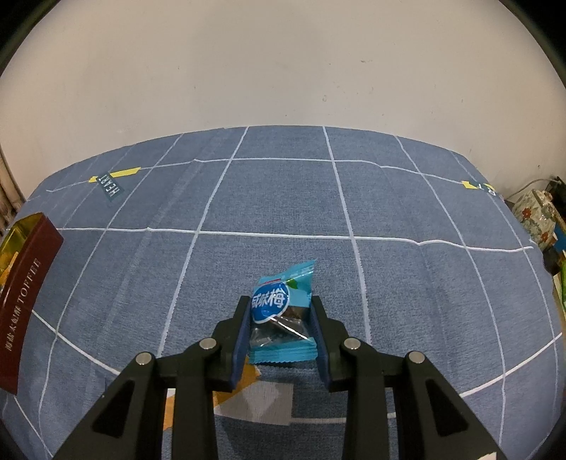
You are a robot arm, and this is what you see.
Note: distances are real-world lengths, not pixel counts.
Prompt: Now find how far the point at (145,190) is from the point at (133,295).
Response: ~0.147 meters.

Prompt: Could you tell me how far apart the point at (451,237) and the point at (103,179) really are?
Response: ~0.483 meters.

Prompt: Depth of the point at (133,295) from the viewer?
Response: ~0.134 meters.

